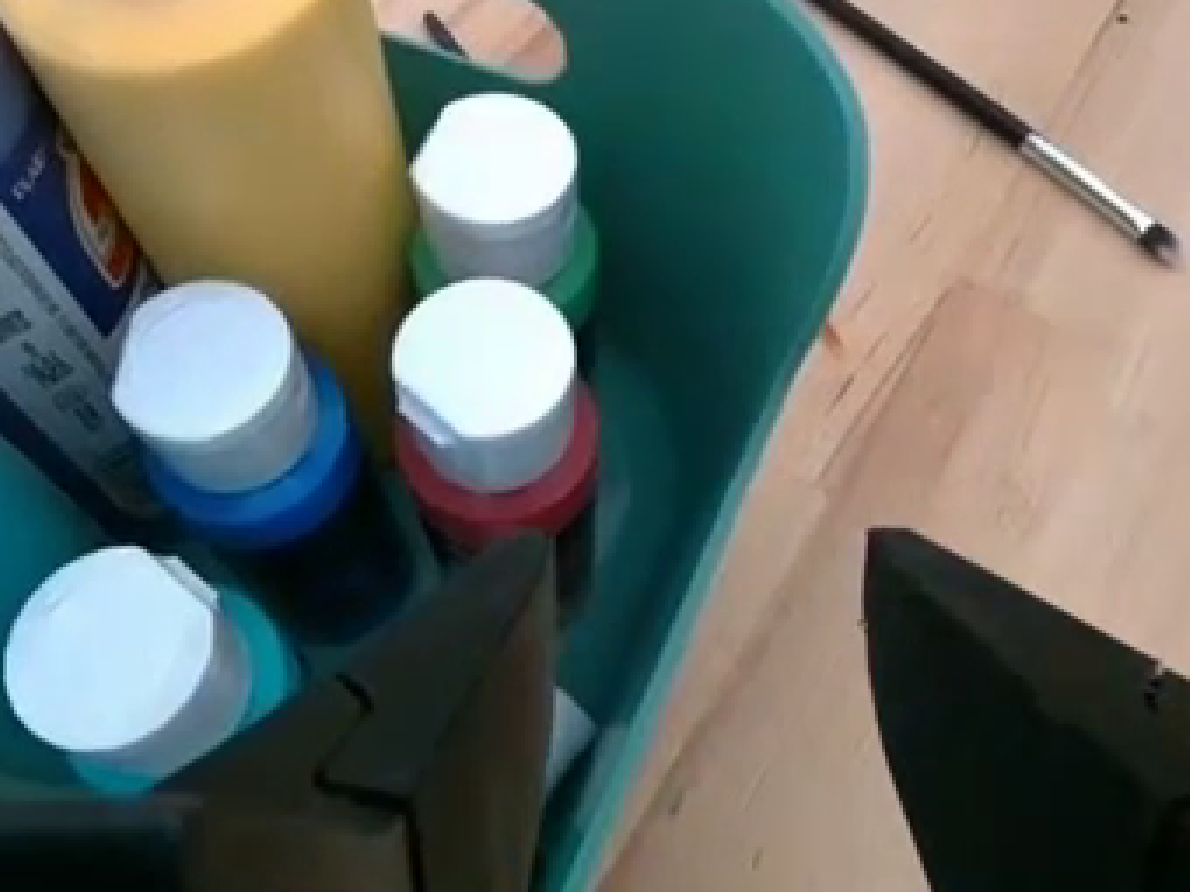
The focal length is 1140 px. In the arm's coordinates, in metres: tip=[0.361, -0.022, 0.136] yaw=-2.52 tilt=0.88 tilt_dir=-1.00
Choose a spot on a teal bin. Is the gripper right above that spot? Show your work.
Teal bin: pixel (785, 278)
Where the gripper would land: (658, 748)
Offset right in the picture ~ 0.021 m
Offset up in the picture ~ 0.072 m
Picture right, in the arm's axes = (cos(yaw), sin(yaw)) = (cos(-2.52), sin(-2.52)) = (-0.813, -0.582)
Picture up, in the arm's axes = (-sin(yaw), cos(yaw)) = (0.582, -0.813)
Move = offset right * picture right + offset up * picture up = 0.021 * (-0.813, -0.582) + 0.072 * (0.582, -0.813) = (0.025, -0.071) m
Target = tip + move = (0.361, -0.022) + (0.025, -0.071) = (0.386, -0.093) m
Distance to move = sqrt(0.025**2 + (-0.071)**2) = 0.075 m
Lined up (within 0.02 m)? 0.075 >= 0.02, so no
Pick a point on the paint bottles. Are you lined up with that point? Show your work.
Paint bottles: pixel (183, 12)
Where the gripper would land: (658, 748)
Offset right in the picture ~ -0.065 m
Offset up in the picture ~ 0.076 m
Picture right, in the arm's axes = (cos(yaw), sin(yaw)) = (cos(-2.52), sin(-2.52)) = (-0.813, -0.582)
Picture up, in the arm's axes = (-sin(yaw), cos(yaw)) = (0.582, -0.813)
Move = offset right * picture right + offset up * picture up = -0.065 * (-0.813, -0.582) + 0.076 * (0.582, -0.813) = (0.097, -0.024) m
Target = tip + move = (0.361, -0.022) + (0.097, -0.024) = (0.458, -0.046) m
Distance to move = sqrt(0.097**2 + (-0.024)**2) = 0.100 m
Lined up (within 0.02 m)? 0.100 >= 0.02, so no
